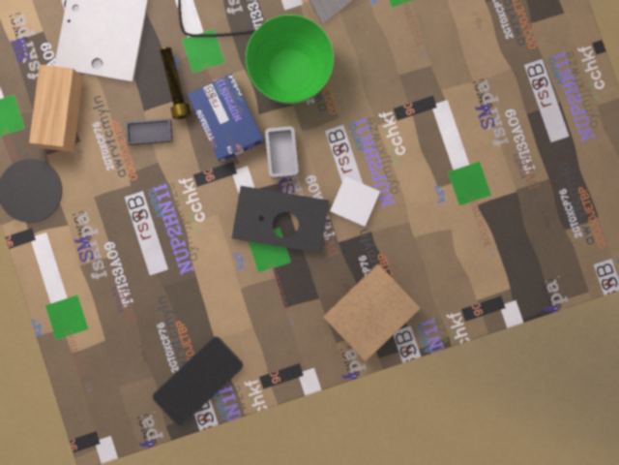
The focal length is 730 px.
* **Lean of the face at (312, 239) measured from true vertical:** 90 deg
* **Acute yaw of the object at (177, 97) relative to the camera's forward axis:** 13 deg
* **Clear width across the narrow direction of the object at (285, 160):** 4 cm
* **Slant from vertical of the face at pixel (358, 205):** 90 deg
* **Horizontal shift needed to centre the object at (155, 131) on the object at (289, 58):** 25 cm
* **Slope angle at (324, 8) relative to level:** 49 deg
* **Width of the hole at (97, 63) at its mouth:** 2 cm
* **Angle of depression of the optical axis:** 88 deg
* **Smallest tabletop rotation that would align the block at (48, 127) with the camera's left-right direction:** 83 deg
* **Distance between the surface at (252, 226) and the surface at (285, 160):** 12 cm
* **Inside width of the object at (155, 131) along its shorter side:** 3 cm
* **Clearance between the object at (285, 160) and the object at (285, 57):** 4 cm
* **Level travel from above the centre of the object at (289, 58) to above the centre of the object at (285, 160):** 14 cm
